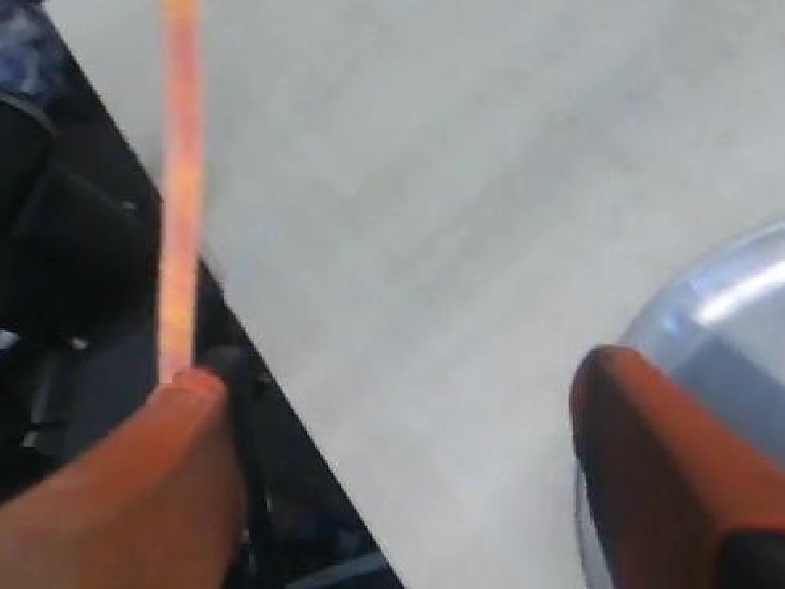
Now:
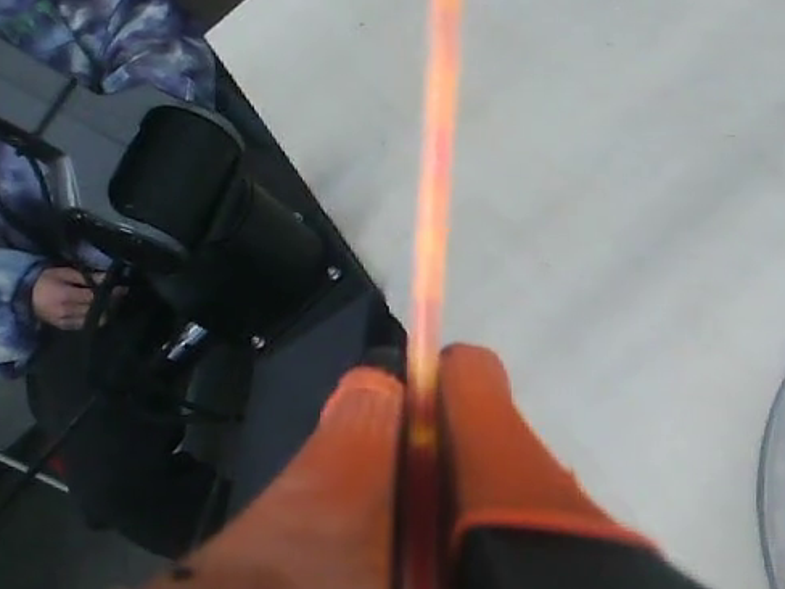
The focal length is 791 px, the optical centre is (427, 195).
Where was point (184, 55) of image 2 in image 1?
[27, 23]
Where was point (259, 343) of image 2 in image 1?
[80, 345]
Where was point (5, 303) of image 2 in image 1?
out of view
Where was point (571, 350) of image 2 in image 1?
[404, 346]
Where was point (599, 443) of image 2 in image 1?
[425, 442]
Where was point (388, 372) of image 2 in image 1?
on the gripper
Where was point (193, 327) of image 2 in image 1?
[3, 332]
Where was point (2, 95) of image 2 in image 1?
out of view
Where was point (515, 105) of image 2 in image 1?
[360, 91]
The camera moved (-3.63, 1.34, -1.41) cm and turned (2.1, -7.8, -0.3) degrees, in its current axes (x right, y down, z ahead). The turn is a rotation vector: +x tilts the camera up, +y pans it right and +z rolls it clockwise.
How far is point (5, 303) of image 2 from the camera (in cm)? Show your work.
In image 1: out of view, so can't triangulate
Estimated depth ≈ 115.8 cm
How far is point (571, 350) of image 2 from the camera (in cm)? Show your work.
In image 1: (404, 346)
Lens distortion: small
With the camera's turn undone = (404, 346) rotated by (-2.1, 7.8, 0.3) degrees = (511, 377)
Shift in x = 511 - 571 = -60 px
Pixels from centre = 511 - 427 = 84 px
Depth = (focal length * move right - pixels from centre * move ahead) / shift = (791 * (-3.63) - 84 * (-1.41)) / (-60) = (-2871.33 - (-118.44)) / (-60) = -2752.89 / (-60) = 45.9 cm
